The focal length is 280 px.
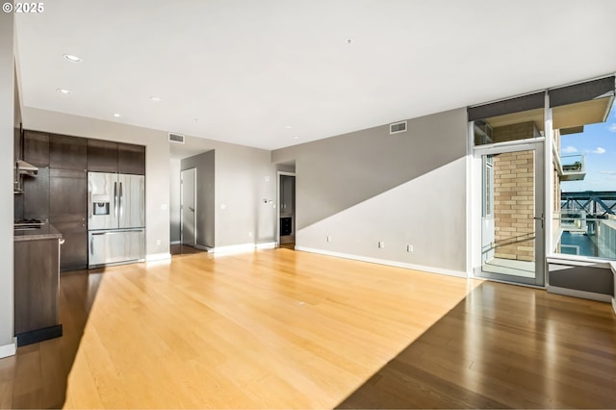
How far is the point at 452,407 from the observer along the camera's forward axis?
1.76m

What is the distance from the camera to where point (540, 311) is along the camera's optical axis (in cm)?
334

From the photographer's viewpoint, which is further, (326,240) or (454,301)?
(326,240)

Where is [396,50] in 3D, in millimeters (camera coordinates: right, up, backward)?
(950, 1667, -3064)

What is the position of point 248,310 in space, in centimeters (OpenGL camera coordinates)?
(-70, -125, -336)

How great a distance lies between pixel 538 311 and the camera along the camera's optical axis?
3338mm

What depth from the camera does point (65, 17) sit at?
2.56 meters

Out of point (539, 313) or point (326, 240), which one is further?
point (326, 240)

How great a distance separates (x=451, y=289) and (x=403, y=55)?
129 inches

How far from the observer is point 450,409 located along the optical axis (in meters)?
1.74

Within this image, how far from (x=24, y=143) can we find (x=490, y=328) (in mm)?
7339

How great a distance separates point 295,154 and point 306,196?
4.07 ft

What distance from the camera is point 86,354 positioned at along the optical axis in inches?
93.5

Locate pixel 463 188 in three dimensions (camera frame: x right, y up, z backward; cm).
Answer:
(263, 29, -481)

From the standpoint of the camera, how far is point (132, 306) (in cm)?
347

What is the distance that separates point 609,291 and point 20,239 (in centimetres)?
658

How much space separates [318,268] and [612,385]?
410cm

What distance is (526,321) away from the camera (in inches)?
120

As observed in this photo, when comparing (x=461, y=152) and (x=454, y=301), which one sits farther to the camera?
(x=461, y=152)

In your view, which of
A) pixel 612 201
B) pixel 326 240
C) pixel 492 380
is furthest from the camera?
pixel 326 240

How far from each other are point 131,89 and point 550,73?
5.63 m

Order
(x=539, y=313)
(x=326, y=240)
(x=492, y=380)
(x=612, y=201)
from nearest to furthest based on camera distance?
(x=492, y=380)
(x=539, y=313)
(x=612, y=201)
(x=326, y=240)

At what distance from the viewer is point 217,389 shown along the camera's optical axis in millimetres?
1921
